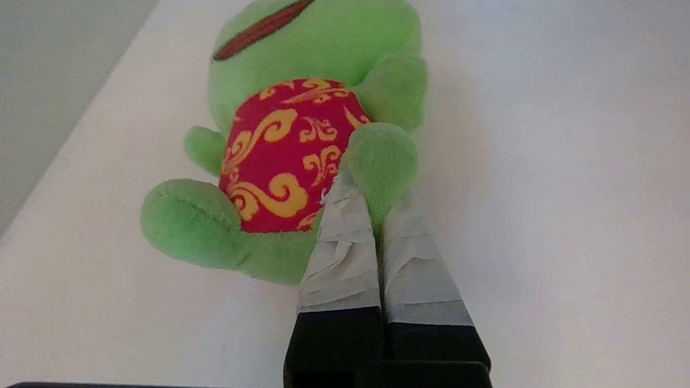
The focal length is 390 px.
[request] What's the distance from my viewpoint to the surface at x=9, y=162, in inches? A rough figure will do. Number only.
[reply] 8
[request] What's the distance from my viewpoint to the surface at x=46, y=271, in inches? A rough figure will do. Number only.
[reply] 8
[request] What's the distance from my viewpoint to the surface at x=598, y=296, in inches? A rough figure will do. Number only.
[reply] 7
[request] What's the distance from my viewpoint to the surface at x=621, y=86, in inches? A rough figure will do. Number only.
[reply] 9
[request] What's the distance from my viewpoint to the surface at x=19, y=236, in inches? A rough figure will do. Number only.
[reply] 8
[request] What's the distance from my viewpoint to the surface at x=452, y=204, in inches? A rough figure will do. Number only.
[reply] 8
